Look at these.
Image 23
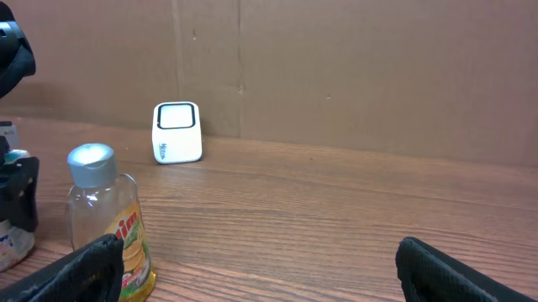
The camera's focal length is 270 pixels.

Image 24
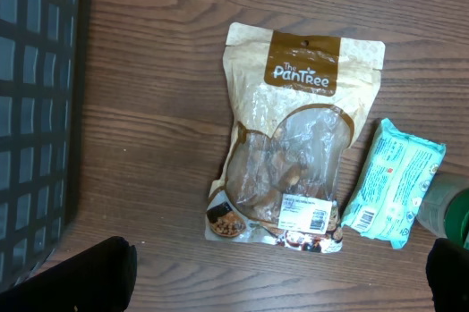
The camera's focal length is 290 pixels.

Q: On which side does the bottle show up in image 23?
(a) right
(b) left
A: b
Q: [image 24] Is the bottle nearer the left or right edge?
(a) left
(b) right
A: b
